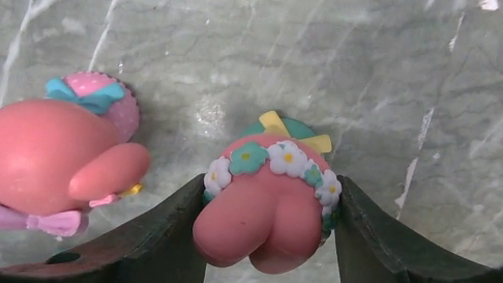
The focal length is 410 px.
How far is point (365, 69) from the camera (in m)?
0.158
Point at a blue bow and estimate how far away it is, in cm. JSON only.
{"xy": [96, 102], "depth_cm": 14.9}
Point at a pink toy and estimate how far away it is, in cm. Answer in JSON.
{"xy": [55, 158], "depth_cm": 11.9}
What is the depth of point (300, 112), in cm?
16.5
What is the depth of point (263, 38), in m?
0.156
